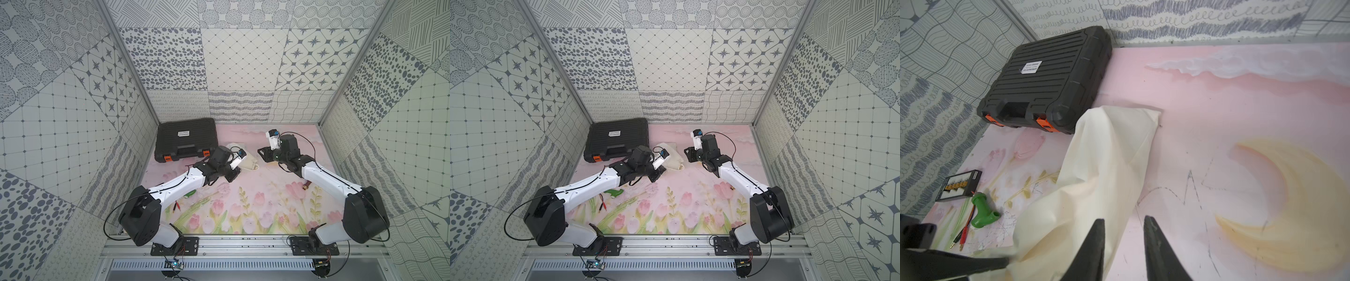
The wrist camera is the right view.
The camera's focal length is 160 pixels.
In the left-right direction, how far is the green fitting at <984, 210> from the fingers (cm)? left 32.4
how much further does the gripper need to advance to be level with the green fitting at <984, 210>
Measure in cm. Number only. 19.1
